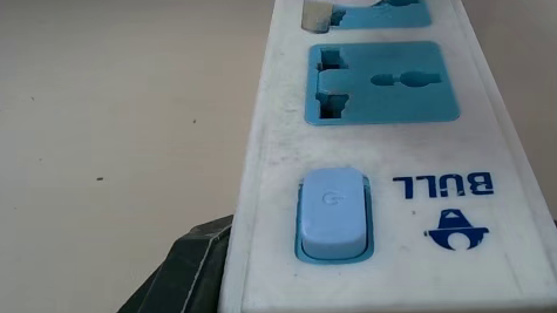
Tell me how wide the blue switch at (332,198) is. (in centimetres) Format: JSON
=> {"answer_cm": 1}
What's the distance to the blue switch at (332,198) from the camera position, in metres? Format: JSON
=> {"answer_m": 0.07}
